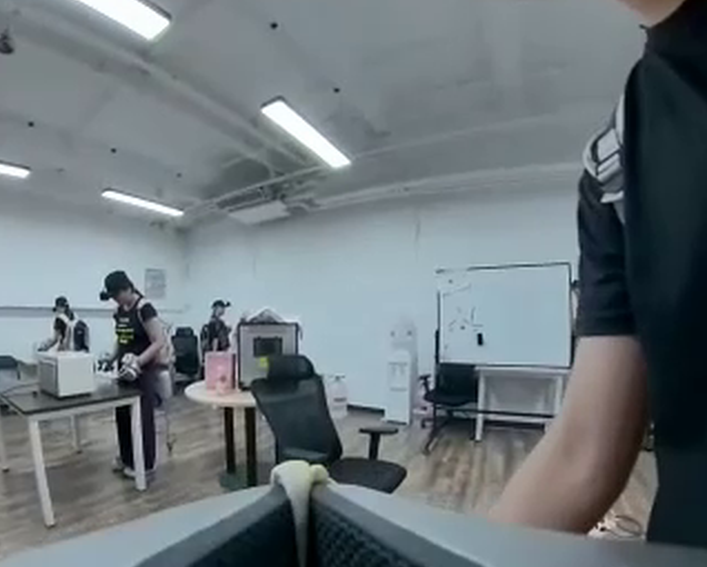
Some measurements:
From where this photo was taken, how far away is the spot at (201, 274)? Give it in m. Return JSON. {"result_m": 5.40}
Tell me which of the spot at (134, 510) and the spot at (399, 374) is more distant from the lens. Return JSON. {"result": "spot at (399, 374)"}
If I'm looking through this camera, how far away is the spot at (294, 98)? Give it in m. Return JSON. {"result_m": 3.25}
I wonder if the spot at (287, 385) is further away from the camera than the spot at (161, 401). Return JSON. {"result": false}
